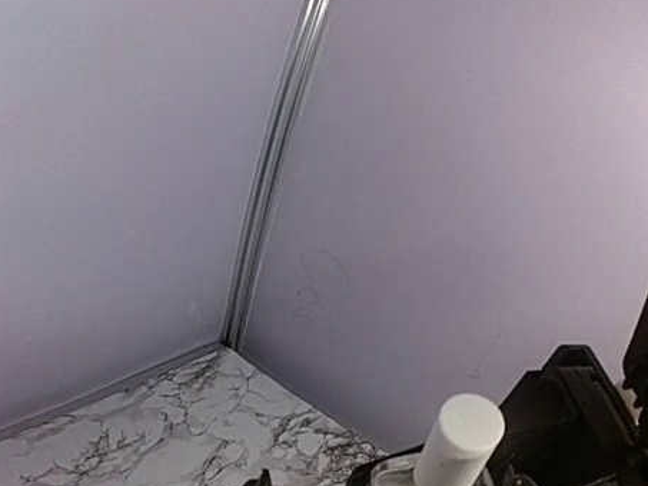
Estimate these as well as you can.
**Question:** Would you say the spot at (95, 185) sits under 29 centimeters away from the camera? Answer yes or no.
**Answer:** no

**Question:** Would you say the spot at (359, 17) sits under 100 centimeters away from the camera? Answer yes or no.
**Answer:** yes

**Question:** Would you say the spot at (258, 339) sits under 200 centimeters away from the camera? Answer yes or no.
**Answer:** yes

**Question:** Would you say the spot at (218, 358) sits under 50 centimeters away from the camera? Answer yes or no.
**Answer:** no

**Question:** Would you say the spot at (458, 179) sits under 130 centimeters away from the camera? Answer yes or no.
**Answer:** yes

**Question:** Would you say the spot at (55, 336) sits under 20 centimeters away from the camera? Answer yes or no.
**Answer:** no

